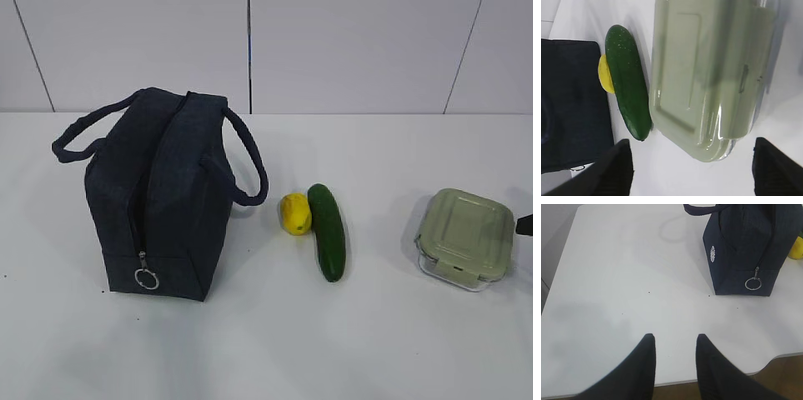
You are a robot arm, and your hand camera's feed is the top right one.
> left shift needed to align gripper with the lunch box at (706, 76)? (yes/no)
No.
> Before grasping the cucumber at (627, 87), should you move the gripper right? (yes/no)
No.
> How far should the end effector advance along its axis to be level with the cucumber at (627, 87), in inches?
Still 8 inches.
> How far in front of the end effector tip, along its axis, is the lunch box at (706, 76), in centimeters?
I'd say 5 centimeters.
